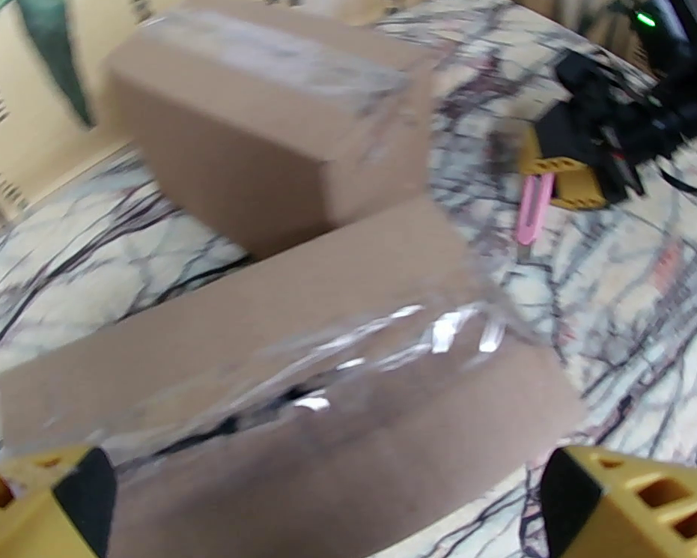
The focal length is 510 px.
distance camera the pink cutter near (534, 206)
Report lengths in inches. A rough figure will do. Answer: Estimated at 17 inches.
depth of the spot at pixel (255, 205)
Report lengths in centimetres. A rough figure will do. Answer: About 35 centimetres from the camera.
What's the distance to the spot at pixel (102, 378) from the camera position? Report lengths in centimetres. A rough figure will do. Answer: Around 19 centimetres.
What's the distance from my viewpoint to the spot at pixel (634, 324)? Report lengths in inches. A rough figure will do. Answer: 15 inches.
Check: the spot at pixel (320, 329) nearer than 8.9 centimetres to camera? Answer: no
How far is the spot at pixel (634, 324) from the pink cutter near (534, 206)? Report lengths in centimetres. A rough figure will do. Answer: Around 14 centimetres.
